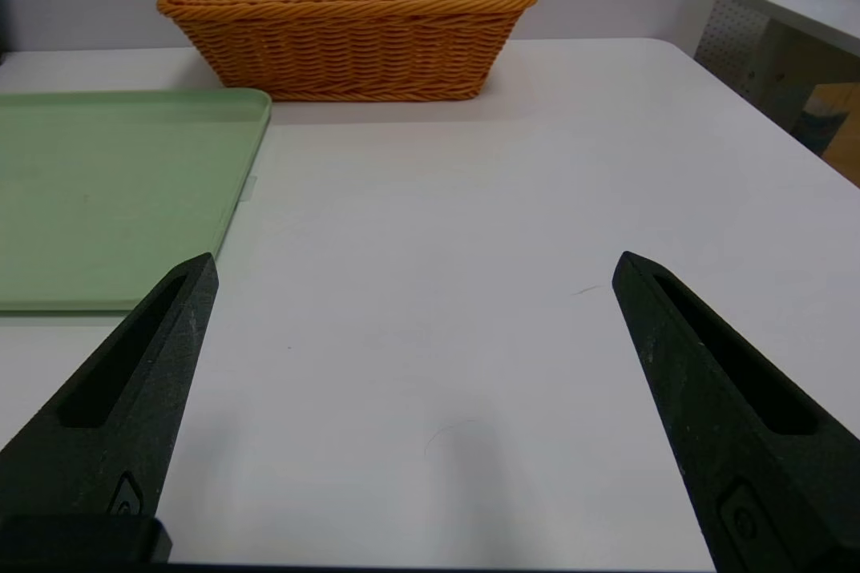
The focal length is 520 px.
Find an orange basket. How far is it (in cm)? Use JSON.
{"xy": [298, 49], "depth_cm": 41.0}
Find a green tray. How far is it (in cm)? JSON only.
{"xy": [38, 199], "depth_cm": 34.6}
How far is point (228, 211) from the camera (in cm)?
32.3
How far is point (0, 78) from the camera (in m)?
0.519
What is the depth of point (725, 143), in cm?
37.9
